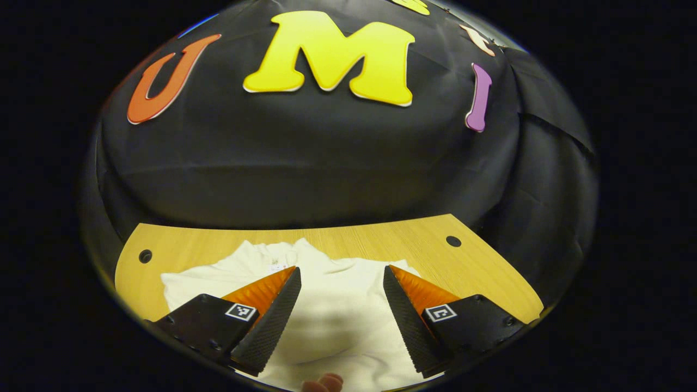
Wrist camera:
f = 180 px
Input: How far from the camera would you say the spot at pixel (x=312, y=81) is, in mm?
Output: Roughly 264mm
Input: How far from the camera would you say the spot at pixel (x=464, y=93) is, in mm?
Output: Roughly 343mm
Input: How far from the camera would you say the spot at pixel (x=228, y=310) is, in mm?
Output: Roughly 56mm
Input: How far from the camera would you say the spot at pixel (x=483, y=267) is, in mm?
Output: Roughly 328mm
